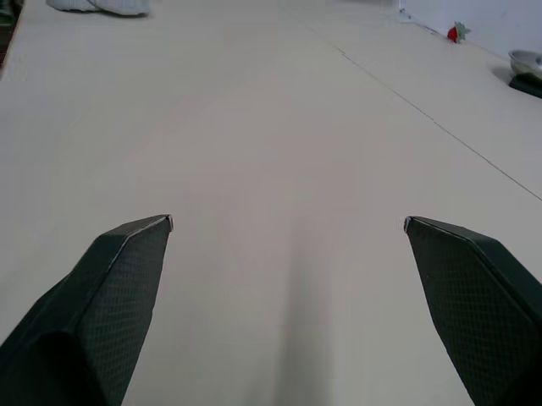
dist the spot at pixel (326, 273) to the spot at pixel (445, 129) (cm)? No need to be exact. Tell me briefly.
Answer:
Going straight from the spot at pixel (326, 273) to the spot at pixel (445, 129) covers 25 cm.
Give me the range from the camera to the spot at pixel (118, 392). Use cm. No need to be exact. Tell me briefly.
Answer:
The z-distance from the camera to the spot at pixel (118, 392) is 6 cm.
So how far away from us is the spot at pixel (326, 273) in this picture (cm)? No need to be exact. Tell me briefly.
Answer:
In this image, the depth of the spot at pixel (326, 273) is roughly 17 cm.
